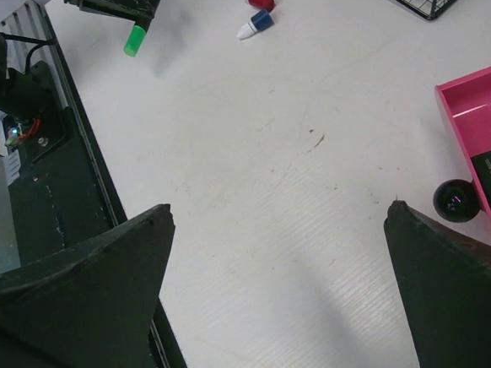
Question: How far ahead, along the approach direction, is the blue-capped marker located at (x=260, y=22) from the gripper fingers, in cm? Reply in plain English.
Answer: Measured along the approach axis, the fingertips are short of the blue-capped marker located at (x=260, y=22) by 36.3 centimeters.

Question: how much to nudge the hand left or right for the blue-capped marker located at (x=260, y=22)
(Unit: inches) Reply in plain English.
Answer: The lateral move that lines the hand up with the blue-capped marker located at (x=260, y=22) is 1.1 inches to the left.

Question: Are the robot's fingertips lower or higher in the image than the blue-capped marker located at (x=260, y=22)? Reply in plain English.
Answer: In the image, the robot's fingertips appear lower than the blue-capped marker located at (x=260, y=22).

